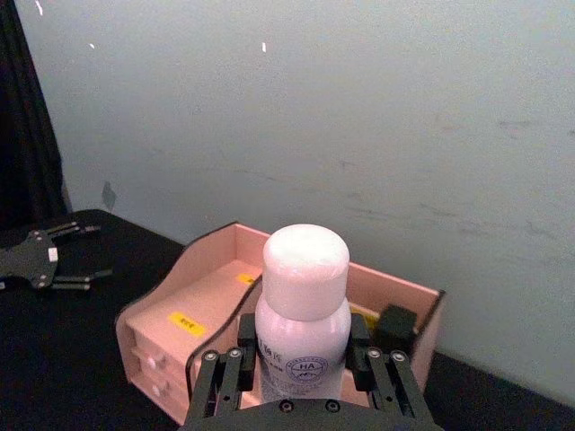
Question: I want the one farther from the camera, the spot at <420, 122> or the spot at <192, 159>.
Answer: the spot at <192, 159>

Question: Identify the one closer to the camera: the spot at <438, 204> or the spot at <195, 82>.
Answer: the spot at <438, 204>

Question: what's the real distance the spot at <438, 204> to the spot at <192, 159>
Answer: 16.4 inches

